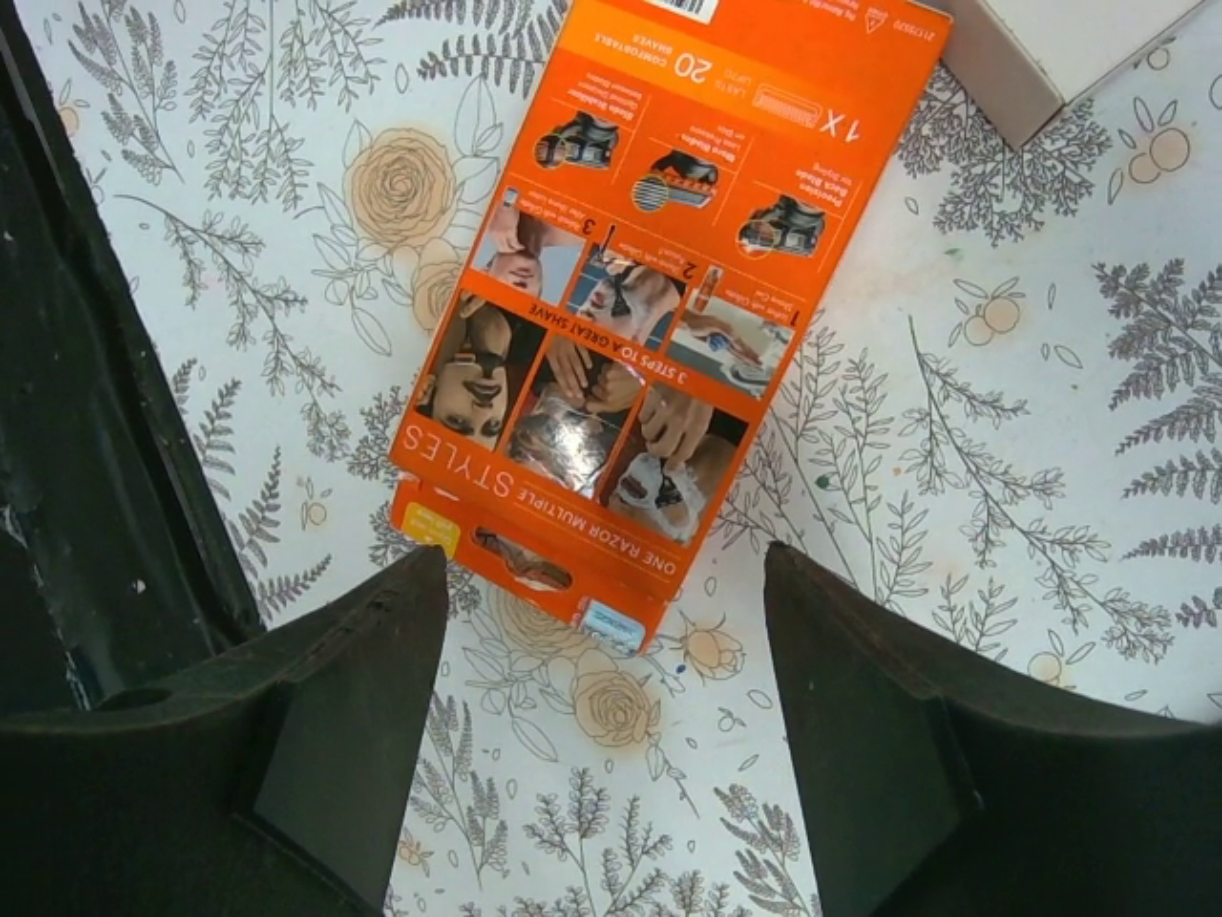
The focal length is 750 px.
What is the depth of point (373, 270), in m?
0.255
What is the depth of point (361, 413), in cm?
26.1
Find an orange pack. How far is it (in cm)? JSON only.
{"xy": [707, 142], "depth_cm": 20.4}
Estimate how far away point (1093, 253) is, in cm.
20.9
